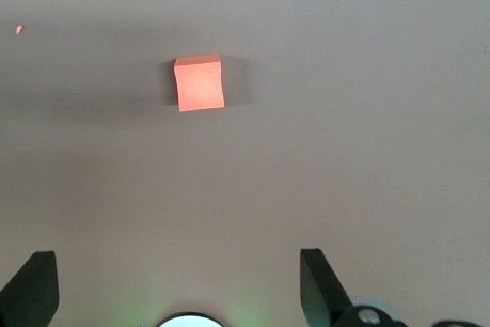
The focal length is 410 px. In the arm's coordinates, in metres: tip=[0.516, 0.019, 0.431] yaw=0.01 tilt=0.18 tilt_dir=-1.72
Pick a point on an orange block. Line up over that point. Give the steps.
Orange block: at (198, 72)
Where the gripper would land: (203, 63)
Gap right in the image ≈ -0.007 m
Gap up in the image ≈ -0.011 m
Image right, in the arm's axes = (cos(yaw), sin(yaw)) = (cos(0.01), sin(0.01)) = (1.000, 0.010)
Image up, in the arm's axes = (-sin(yaw), cos(yaw)) = (-0.010, 1.000)
Move = gap right × image right + gap up × image up = -0.007 × (1.000, 0.010) + (-0.011) × (-0.010, 1.000) = (-0.007, -0.011) m
Target = tip + move = (0.516, 0.019) + (-0.007, -0.011) = (0.509, 0.008) m
Length of the move = √((-0.007)² + (-0.011)²) = 0.013 m
Already lined up (within 0.02 m)? 0.013 < 0.02, so yes
